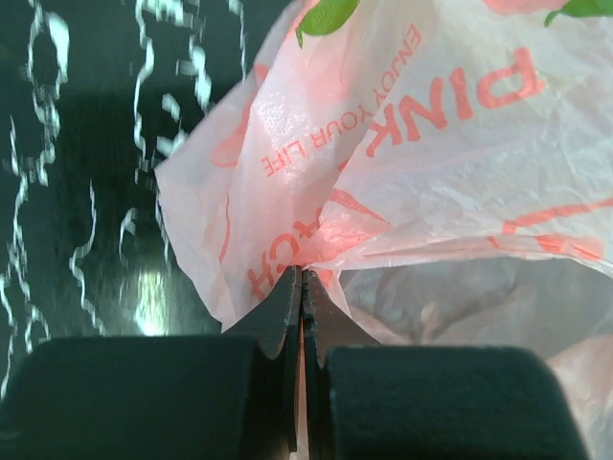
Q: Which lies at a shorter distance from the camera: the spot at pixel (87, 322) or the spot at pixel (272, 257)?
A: spot at pixel (272, 257)
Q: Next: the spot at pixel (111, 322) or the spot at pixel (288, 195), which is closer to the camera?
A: spot at pixel (288, 195)
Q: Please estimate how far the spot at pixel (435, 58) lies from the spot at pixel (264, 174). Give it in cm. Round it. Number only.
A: 10
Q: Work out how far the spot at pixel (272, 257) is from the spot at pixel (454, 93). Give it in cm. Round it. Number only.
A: 11
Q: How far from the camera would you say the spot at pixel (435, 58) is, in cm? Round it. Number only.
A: 17
